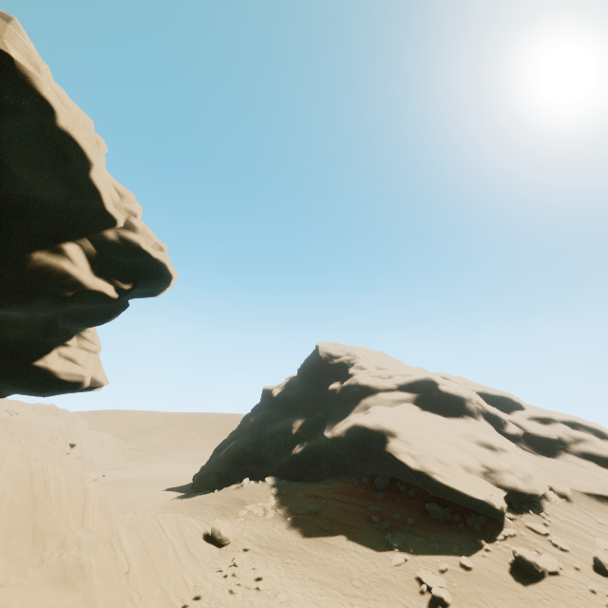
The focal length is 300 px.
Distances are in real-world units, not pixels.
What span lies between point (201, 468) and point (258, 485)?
18.8 meters

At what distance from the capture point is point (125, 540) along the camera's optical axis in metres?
16.2

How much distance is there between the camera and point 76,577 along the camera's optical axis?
972 cm

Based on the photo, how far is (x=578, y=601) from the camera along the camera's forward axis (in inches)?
545

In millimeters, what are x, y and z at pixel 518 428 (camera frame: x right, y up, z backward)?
(21977, -12816, -31188)

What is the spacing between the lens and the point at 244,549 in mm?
19922

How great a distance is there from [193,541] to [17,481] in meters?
11.7

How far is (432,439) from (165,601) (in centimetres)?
2028

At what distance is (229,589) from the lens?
607 inches

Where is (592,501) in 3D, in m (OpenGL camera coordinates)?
(22.64, -15.48, -23.88)

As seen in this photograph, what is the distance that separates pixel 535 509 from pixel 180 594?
2261 centimetres

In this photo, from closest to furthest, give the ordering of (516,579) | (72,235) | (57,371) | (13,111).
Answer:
(13,111), (72,235), (57,371), (516,579)

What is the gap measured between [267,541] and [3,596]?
59.5ft

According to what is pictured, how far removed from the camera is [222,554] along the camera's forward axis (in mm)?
19578

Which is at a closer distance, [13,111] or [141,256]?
[13,111]

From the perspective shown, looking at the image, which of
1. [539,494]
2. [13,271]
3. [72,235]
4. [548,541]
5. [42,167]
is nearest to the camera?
[42,167]

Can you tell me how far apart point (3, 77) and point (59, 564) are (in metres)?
13.5

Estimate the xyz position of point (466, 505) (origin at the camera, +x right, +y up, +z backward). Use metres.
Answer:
(11.05, -13.69, -20.61)

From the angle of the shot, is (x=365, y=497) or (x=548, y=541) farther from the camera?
(x=365, y=497)

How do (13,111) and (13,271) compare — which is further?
(13,271)

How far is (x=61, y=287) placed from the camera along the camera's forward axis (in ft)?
26.7

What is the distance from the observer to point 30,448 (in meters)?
22.4

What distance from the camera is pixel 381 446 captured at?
2533cm
